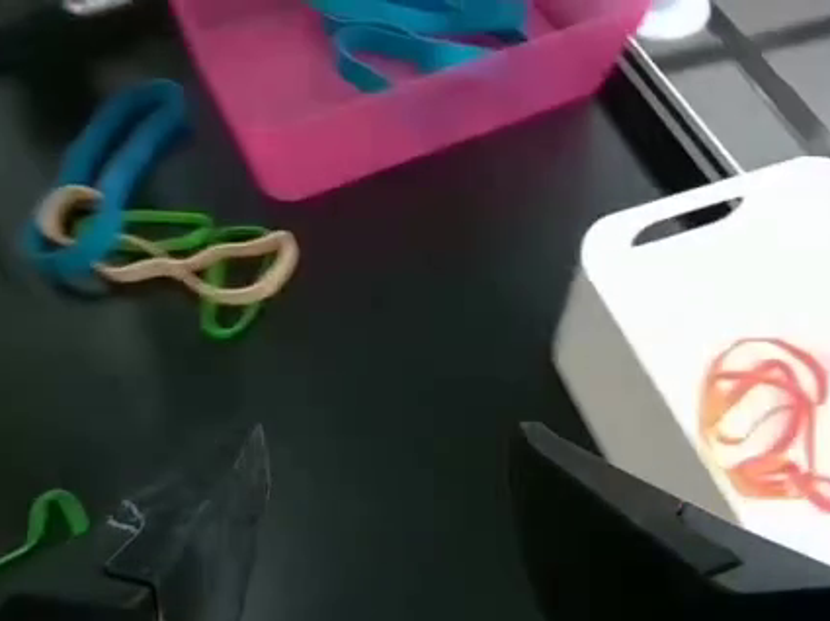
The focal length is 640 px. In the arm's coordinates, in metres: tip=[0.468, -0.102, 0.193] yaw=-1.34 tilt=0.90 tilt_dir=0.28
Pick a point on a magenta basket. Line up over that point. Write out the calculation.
Magenta basket: pixel (325, 133)
Where the gripper would land: (386, 615)
Gap right in the picture ≈ -0.025 m
Gap up in the picture ≈ 0.225 m
Picture right, in the arm's axes = (cos(yaw), sin(yaw)) = (cos(-1.34), sin(-1.34)) = (0.229, -0.973)
Picture up, in the arm's axes = (-sin(yaw), cos(yaw)) = (0.973, 0.229)
Move = gap right × picture right + gap up × picture up = -0.025 × (0.229, -0.973) + 0.225 × (0.973, 0.229) = (0.213, 0.076) m
New position = tip + move = (0.468, -0.102) + (0.213, 0.076) = (0.681, -0.026) m
Length of the move = √(0.213² + 0.076²) = 0.226 m
Lined up before moving (within 0.02 m)? 0.226 ≥ 0.02, so no
